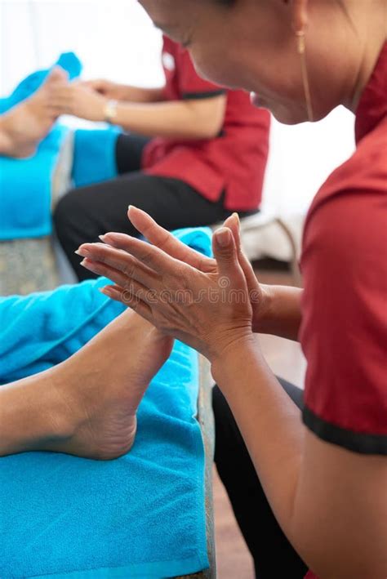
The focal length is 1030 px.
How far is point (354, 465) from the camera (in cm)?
98.2
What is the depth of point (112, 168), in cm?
266.3
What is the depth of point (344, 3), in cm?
103.1
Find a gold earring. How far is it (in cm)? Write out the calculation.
Location: (304, 72)
Edge pixels: (300, 30), (311, 122)
Size in pixels = sqrt((311 - 300)^2 + (122 - 30)^2) = 93 px
Actual size ≈ 9.3 cm
Depth = focal length * actual size / size in pixels = 1030 * 9.3 / 93 = 103.0 cm
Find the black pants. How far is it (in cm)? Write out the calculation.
Location: (122, 193)
Edge pixels: (54, 220), (253, 211)
Size in pixels = sqrt((253 - 54)^2 + (220 - 211)^2) = 199 px
Actual size ≈ 44.2 cm
Depth = focal length * actual size / size in pixels = 1030 * 44.2 / 199 = 228.8 cm
